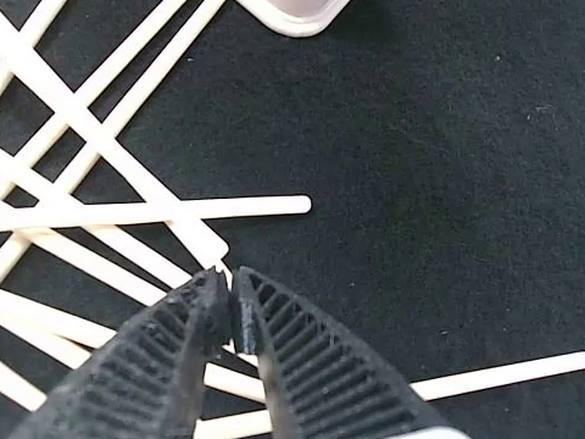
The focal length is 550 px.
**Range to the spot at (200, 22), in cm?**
19.9

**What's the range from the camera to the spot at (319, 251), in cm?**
18.6

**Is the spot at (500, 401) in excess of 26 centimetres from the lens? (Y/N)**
N

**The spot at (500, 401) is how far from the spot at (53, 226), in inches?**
6.0

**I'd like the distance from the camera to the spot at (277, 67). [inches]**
8.0

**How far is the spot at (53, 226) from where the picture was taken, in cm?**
15.8

